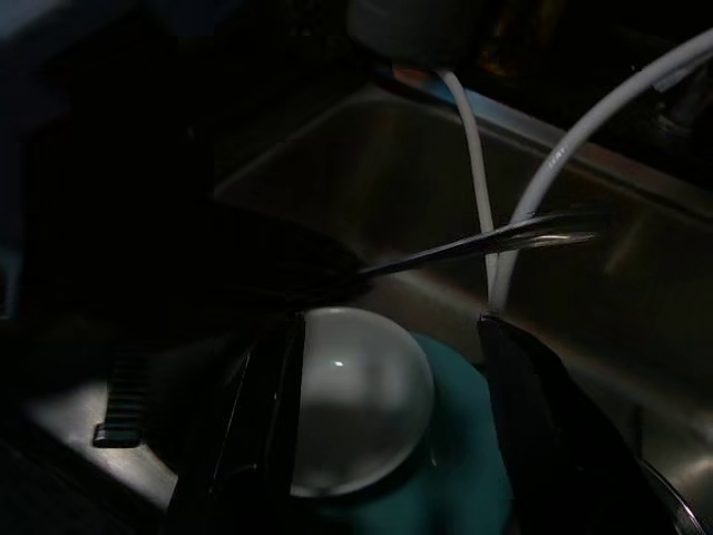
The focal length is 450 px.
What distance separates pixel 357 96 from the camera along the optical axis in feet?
1.287

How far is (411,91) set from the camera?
1.334ft

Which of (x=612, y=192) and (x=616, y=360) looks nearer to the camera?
(x=612, y=192)

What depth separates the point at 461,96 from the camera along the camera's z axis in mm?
394

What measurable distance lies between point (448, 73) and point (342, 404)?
0.967ft

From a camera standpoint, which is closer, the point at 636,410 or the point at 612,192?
the point at 612,192

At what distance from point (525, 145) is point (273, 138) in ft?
0.734

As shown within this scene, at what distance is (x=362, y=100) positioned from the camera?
39.1 cm

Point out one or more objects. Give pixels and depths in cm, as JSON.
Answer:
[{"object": "white bowl", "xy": [358, 401], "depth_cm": 34.8}, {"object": "teal plate", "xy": [457, 468], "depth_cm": 29.9}]

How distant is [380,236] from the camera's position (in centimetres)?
46.8

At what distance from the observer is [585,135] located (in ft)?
0.880

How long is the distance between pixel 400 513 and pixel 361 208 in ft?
0.859

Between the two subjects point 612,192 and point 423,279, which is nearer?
point 612,192

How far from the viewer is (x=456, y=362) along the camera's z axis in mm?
363

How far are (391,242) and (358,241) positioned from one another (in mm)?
35

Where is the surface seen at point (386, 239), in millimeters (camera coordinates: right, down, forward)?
(32, -17, 470)

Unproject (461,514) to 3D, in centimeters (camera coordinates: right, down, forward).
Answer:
(6.7, 16.3, 27.8)

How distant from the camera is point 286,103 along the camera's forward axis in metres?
0.321
